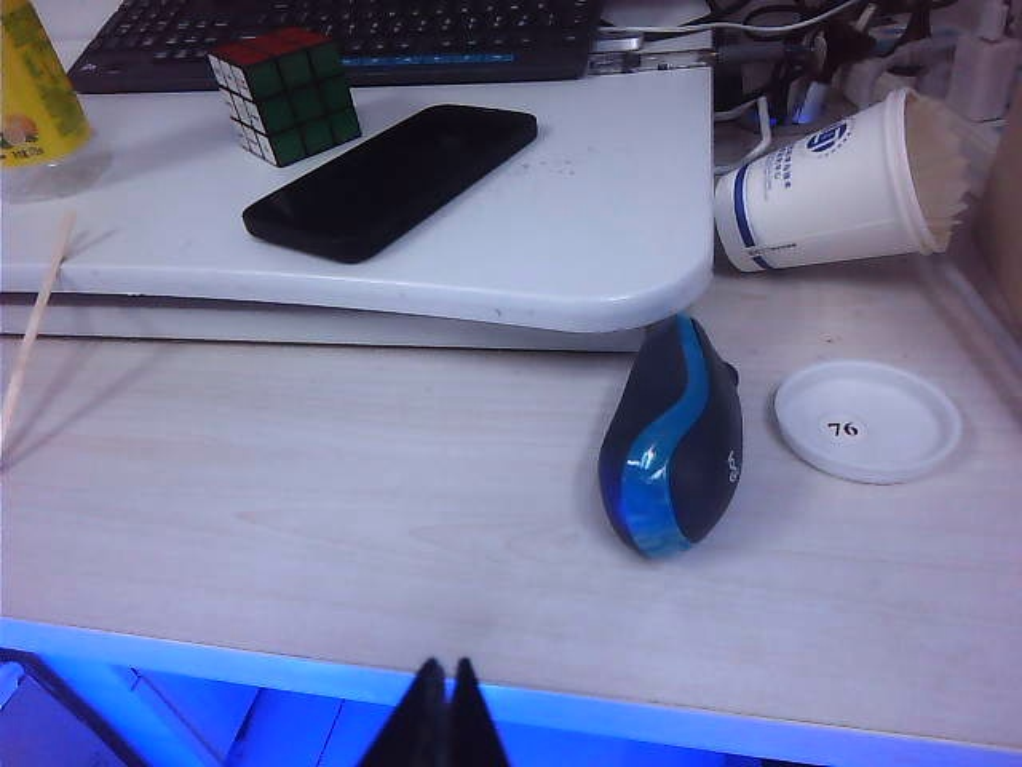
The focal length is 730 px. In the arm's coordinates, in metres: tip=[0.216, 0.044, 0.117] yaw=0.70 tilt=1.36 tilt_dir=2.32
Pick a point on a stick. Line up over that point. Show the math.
Stick: pixel (31, 334)
Where the gripper would land: below the image
Gap right in the image ≈ -0.252 m
Gap up in the image ≈ 0.241 m
Image right, in the arm's axes = (cos(yaw), sin(yaw)) = (cos(0.70), sin(0.70)) = (0.765, 0.644)
Image up, in the arm's axes = (-sin(yaw), cos(yaw)) = (-0.644, 0.765)
Move = gap right * image right + gap up * image up = -0.252 * (0.765, 0.644) + 0.241 * (-0.644, 0.765) = (-0.348, 0.022) m
New position = tip + move = (0.216, 0.044) + (-0.348, 0.022) = (-0.132, 0.066) m
Distance to move = sqrt((-0.348)^2 + 0.022^2) = 0.349 m
Already lined up (within 0.02 m)? 0.349 >= 0.02, so no
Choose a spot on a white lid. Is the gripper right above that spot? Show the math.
White lid: pixel (867, 419)
Where the gripper would land: below the image
Gap right in the image ≈ 0.132 m
Gap up in the image ≈ 0.162 m
Image right, in the arm's axes = (cos(yaw), sin(yaw)) = (cos(0.70), sin(0.70)) = (0.765, 0.644)
Image up, in the arm's axes = (-sin(yaw), cos(yaw)) = (-0.644, 0.765)
Move = gap right * image right + gap up * image up = 0.132 * (0.765, 0.644) + 0.162 * (-0.644, 0.765) = (-0.003, 0.209) m
New position = tip + move = (0.216, 0.044) + (-0.003, 0.209) = (0.213, 0.253) m
Distance to move = sqrt((-0.003)^2 + 0.209^2) = 0.209 m
Lined up (within 0.02 m)? 0.209 >= 0.02, so no
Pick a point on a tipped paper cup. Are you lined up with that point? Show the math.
Tipped paper cup: pixel (839, 182)
Where the gripper would land: below the image
Gap right in the image ≈ 0.135 m
Gap up in the image ≈ 0.233 m
Image right, in the arm's axes = (cos(yaw), sin(yaw)) = (cos(0.70), sin(0.70)) = (0.765, 0.644)
Image up, in the arm's axes = (-sin(yaw), cos(yaw)) = (-0.644, 0.765)
Move = gap right * image right + gap up * image up = 0.135 * (0.765, 0.644) + 0.233 * (-0.644, 0.765) = (-0.047, 0.265) m
New position = tip + move = (0.216, 0.044) + (-0.047, 0.265) = (0.169, 0.309) m
Distance to move = sqrt((-0.047)^2 + 0.265^2) = 0.269 m
Lined up (within 0.02 m)? 0.269 >= 0.02, so no
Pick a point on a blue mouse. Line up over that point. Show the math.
Blue mouse: pixel (671, 438)
Where the gripper would land: below the image
Gap right in the image ≈ 0.048 m
Gap up in the image ≈ 0.108 m
Image right, in the arm's axes = (cos(yaw), sin(yaw)) = (cos(0.70), sin(0.70)) = (0.765, 0.644)
Image up, in the arm's axes = (-sin(yaw), cos(yaw)) = (-0.644, 0.765)
Move = gap right * image right + gap up * image up = 0.048 * (0.765, 0.644) + 0.108 * (-0.644, 0.765) = (-0.033, 0.114) m
New position = tip + move = (0.216, 0.044) + (-0.033, 0.114) = (0.183, 0.158) m
Distance to move = sqrt((-0.033)^2 + 0.114^2) = 0.119 m
Already lined up (within 0.02 m)? 0.119 >= 0.02, so no
